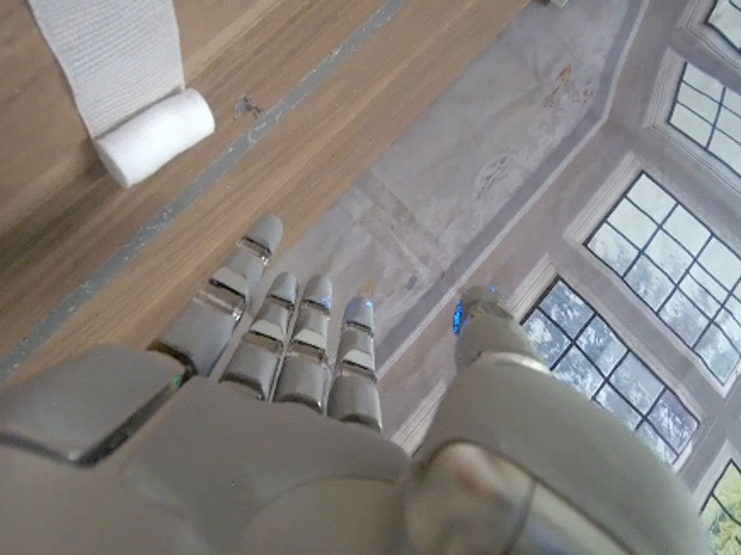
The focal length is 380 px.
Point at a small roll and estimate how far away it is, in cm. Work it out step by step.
Position in the image: (171, 126)
Edges: (108, 166), (206, 105)
Apparent size = √((206 - 108)² + (166 - 105)²) = 115 px
Physical size ≈ 5.4 cm
Depth = focal length × physical size / apparent size = 380 × 5.4 / 115 = 17.8 cm
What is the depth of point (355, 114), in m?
0.391
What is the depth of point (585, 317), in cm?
53.1
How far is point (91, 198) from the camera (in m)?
0.195
